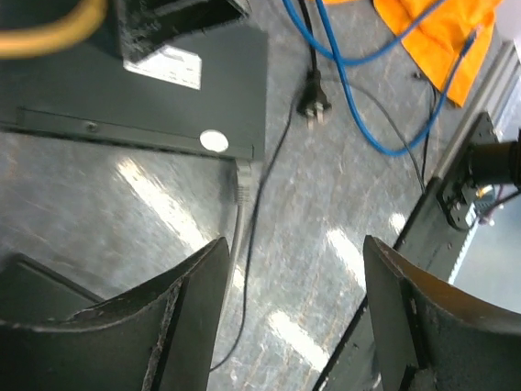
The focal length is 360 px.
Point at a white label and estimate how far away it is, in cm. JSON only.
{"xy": [178, 66], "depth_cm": 22.7}
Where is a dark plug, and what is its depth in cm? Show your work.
Location: (315, 106)
Edges: (305, 84), (319, 123)
Apparent size = sqrt((319 - 305)^2 + (123 - 84)^2) = 41 px
Actual size ≈ 3.7 cm
Distance = focal length * actual size / apparent size = 360 * 3.7 / 41 = 32.5 cm
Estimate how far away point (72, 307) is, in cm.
20.6
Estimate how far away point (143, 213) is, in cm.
23.8
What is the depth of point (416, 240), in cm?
44.1
